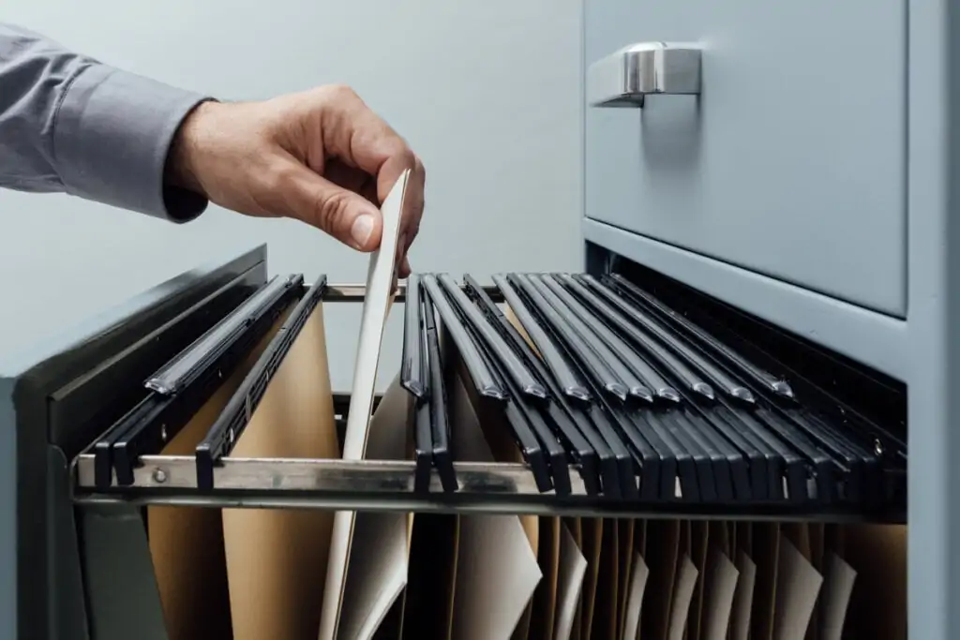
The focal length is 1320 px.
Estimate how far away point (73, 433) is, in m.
0.639
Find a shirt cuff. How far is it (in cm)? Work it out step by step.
Position in the image: (122, 142)
Edge pixels: (80, 73), (173, 221)
Size in pixels = √((173 − 80)² + (221 − 73)²) = 175 px
Actual size ≈ 13.1 cm
Distance from the camera = focal length × actual size / size in pixels = 1320 × 13.1 / 175 = 98.8 cm
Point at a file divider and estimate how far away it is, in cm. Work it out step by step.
Position in the image: (192, 379)
Edge pixels: (100, 479), (295, 275)
Size in pixels = √((295 − 100)² + (479 − 275)²) = 282 px
Actual size ≈ 15.1 cm
Distance from the camera = focal length × actual size / size in pixels = 1320 × 15.1 / 282 = 70.7 cm
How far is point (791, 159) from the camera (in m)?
0.673
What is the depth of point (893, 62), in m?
0.595
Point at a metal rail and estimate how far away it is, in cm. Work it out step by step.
Position in the image: (397, 488)
Edge pixels: (80, 477), (892, 517)
Size in pixels = √((892 − 80)² + (517 − 477)²) = 813 px
Actual size ≈ 38.6 cm
Distance from the camera = focal length × actual size / size in pixels = 1320 × 38.6 / 813 = 62.7 cm
